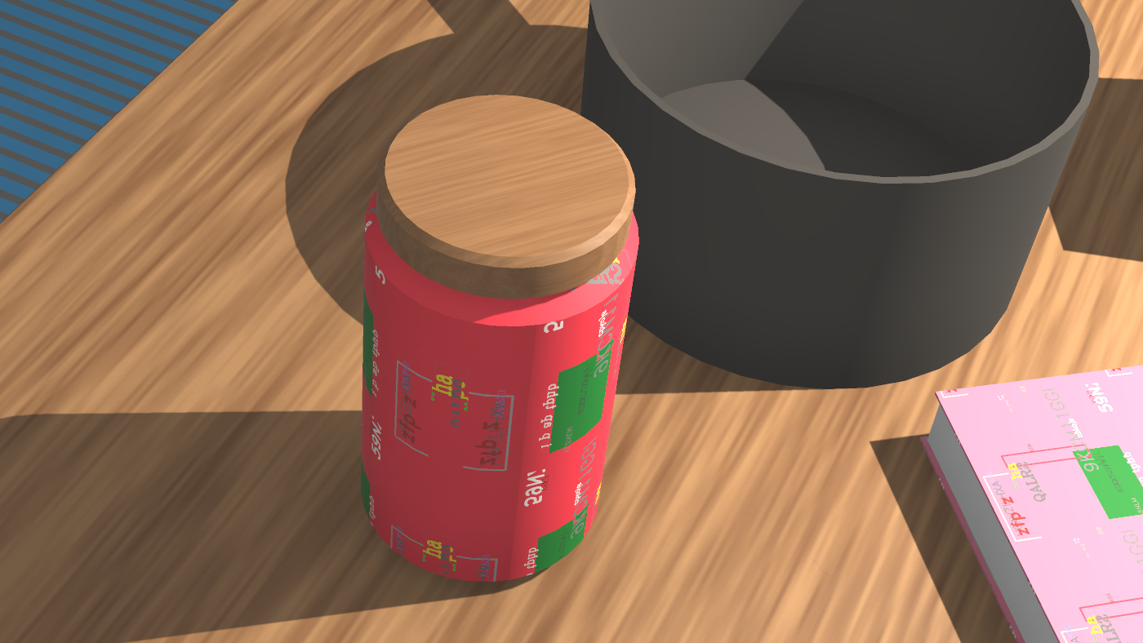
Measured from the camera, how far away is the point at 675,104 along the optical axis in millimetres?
734

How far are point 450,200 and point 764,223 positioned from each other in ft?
0.450

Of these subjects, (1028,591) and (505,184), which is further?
(1028,591)

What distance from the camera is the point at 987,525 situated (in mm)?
590

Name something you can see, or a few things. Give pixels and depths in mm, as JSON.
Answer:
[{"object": "jar", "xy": [493, 333], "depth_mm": 489}]

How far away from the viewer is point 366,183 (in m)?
0.693

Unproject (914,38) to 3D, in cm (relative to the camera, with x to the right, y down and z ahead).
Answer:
(13.0, -10.7, 72.0)

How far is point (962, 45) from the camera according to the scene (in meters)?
0.707

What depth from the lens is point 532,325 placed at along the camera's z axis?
0.488 meters

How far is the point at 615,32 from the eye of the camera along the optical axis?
0.683 metres

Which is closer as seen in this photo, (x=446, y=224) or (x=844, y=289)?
(x=446, y=224)

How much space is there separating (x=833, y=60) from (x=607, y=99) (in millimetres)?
159

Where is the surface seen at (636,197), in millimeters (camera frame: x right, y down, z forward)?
(21, -40, 620)

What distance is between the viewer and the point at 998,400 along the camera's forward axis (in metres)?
0.612

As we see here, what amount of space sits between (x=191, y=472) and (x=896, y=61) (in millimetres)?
317

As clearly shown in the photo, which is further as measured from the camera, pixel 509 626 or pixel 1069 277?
pixel 1069 277

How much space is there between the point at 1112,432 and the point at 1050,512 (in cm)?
4.3

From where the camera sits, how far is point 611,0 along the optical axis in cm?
66.4
